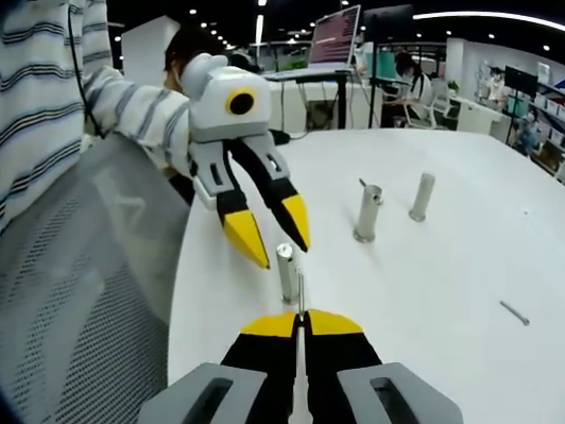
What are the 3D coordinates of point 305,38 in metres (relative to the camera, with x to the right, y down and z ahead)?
(0.485, -4.195, 4.297)

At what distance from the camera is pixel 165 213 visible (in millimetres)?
289

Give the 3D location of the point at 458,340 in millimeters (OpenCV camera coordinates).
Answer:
(152, 113, 129)

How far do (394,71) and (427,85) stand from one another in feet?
1.752

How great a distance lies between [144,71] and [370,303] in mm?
4305

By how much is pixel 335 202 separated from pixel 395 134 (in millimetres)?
418

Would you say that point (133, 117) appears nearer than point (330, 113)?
Yes

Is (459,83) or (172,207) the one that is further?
(459,83)

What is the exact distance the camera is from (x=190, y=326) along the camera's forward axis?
0.174m

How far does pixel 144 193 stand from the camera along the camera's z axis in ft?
0.875

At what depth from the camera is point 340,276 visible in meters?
0.210

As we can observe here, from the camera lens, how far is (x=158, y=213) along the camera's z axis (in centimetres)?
27.9

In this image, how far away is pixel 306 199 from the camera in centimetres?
32.5

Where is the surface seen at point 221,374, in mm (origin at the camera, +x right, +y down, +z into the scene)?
(-19, 48, 53)

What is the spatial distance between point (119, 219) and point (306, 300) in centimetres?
22.9

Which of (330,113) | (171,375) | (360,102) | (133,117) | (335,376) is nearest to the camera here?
(335,376)

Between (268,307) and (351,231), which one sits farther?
(351,231)

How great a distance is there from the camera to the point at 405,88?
178.8cm

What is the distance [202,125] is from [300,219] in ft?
0.385

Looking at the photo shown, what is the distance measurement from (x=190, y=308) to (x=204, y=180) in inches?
4.74

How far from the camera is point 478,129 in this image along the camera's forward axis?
6.691ft

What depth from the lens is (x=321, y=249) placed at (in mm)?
242

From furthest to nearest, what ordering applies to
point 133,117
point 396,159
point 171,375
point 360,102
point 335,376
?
1. point 360,102
2. point 396,159
3. point 133,117
4. point 171,375
5. point 335,376
